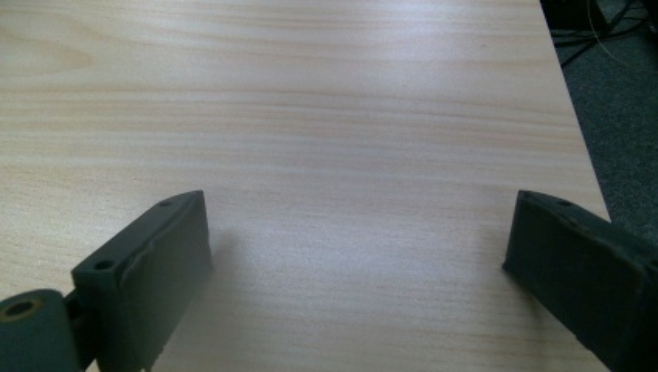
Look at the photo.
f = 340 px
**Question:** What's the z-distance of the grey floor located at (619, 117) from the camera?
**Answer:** 101.0 cm

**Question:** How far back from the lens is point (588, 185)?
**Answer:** 11.3 cm

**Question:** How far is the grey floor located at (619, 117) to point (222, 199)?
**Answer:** 130.0 cm

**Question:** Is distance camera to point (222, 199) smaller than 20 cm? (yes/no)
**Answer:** yes

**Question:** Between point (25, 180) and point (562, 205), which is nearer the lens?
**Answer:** point (562, 205)

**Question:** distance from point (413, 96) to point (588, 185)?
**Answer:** 6.7 cm

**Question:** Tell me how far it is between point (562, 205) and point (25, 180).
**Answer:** 16.0 cm

